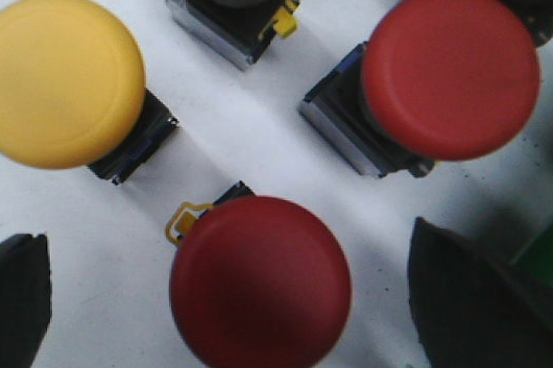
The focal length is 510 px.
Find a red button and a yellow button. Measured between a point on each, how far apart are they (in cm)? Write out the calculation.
Red button: at (262, 283), depth ≈ 10.6 cm
Yellow button: at (55, 72), depth ≈ 10.7 cm
Offset in the image plane ≈ 6.1 cm
Depth offset = 10.7 - 10.6 = 0.1 cm
Total distance = sqrt(offset in the image plane^2 + depth offset^2) = sqrt(6.1^2 + 0.1^2) = 6.1 cm
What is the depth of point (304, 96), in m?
0.17
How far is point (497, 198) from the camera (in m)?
0.18
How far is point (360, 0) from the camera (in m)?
0.19
